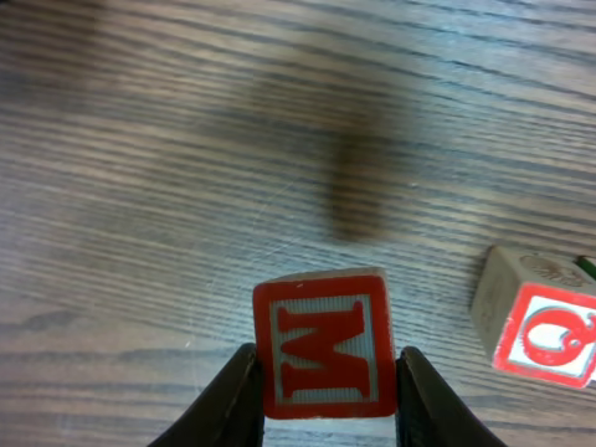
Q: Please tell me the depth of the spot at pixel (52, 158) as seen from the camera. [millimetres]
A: 155
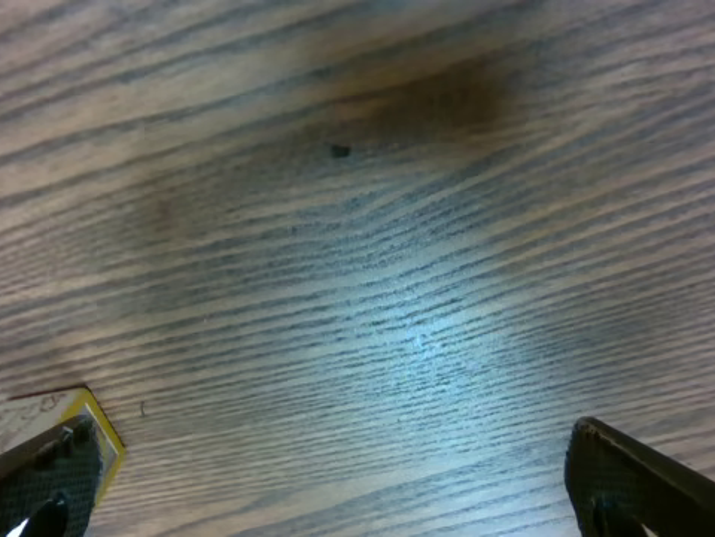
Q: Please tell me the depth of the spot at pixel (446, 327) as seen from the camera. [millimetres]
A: 130
